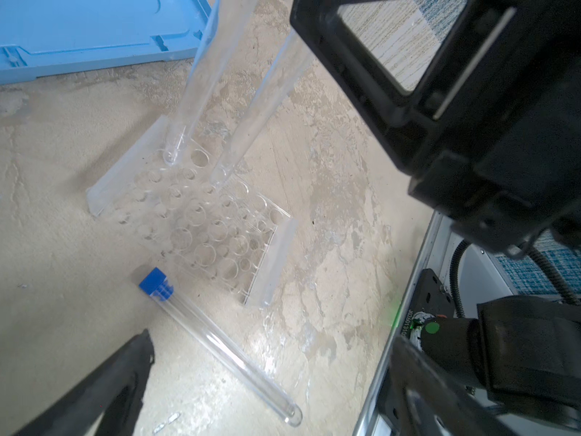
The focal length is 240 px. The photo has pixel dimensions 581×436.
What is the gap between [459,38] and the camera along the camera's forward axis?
77mm

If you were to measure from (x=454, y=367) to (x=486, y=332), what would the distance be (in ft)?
0.148

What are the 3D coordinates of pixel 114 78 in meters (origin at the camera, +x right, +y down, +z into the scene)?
(-0.146, -0.108, 0.187)

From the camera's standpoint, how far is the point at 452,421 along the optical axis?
0.072 metres

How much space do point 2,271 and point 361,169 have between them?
1.188 feet

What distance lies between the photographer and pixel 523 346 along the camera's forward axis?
21.2 centimetres

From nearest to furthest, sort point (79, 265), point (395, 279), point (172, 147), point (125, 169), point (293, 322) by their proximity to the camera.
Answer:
1. point (79, 265)
2. point (125, 169)
3. point (172, 147)
4. point (293, 322)
5. point (395, 279)

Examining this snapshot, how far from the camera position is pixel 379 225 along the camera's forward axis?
0.345 meters

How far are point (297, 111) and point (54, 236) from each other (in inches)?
10.60

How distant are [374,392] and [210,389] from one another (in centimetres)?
17.4

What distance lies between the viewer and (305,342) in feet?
0.756

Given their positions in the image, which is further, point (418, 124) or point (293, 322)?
point (293, 322)

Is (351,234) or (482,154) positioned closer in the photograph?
(482,154)

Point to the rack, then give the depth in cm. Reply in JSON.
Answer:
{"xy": [200, 226], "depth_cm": 19.9}

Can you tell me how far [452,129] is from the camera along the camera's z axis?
0.266 ft

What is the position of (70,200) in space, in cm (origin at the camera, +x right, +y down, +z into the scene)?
(-14.8, -1.1, 15.2)

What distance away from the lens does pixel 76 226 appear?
150mm

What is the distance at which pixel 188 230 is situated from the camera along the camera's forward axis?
19.2 cm
